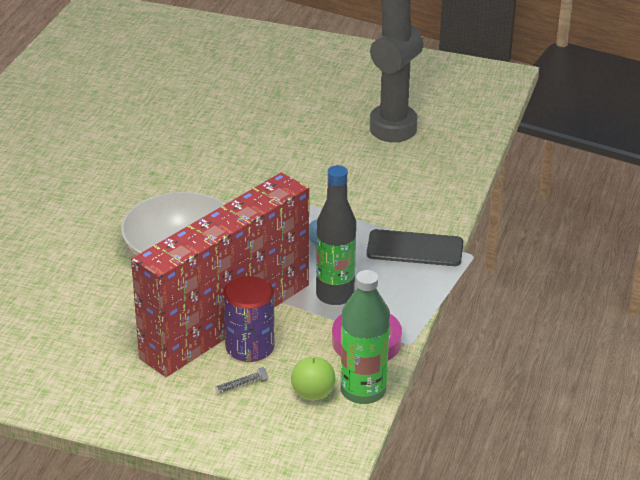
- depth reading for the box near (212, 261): 222 centimetres
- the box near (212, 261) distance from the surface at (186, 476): 31 centimetres
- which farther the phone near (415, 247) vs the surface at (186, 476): the phone near (415, 247)
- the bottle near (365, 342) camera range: 215 centimetres
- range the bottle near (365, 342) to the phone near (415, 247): 39 centimetres
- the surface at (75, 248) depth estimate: 251 centimetres
